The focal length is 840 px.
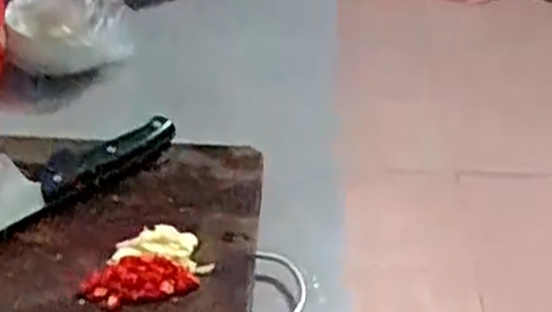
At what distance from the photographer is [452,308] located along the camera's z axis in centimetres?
135.2

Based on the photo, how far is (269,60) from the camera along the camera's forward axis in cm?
93.5

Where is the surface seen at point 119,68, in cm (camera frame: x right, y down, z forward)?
(-15.0, -8.4, 80.2)

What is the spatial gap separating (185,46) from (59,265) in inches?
16.24

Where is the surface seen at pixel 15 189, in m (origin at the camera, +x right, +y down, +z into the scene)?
(-0.201, 0.026, 0.642)

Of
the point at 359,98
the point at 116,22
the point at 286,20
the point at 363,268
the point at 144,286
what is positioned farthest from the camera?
the point at 363,268

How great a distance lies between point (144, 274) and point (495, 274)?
2.593ft

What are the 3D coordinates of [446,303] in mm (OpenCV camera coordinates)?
(272, 235, 1352)

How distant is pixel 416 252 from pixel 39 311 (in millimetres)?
818

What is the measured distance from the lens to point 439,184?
123.6 cm

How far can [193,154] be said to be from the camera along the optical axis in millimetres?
682

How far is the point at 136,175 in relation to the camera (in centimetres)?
65.8

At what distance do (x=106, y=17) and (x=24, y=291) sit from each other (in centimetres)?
29.1

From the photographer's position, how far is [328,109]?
97.7cm

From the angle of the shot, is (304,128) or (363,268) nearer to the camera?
(304,128)

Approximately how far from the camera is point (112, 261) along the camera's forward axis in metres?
0.600

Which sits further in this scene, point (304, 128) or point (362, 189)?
point (362, 189)

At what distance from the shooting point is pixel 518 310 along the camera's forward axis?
4.245ft

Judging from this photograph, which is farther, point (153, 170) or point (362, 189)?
point (362, 189)

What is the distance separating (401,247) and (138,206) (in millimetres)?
755

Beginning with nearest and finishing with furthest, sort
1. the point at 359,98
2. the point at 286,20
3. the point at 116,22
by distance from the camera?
the point at 116,22
the point at 286,20
the point at 359,98

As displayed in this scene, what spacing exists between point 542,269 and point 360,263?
0.920ft

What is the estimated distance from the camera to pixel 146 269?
589 millimetres
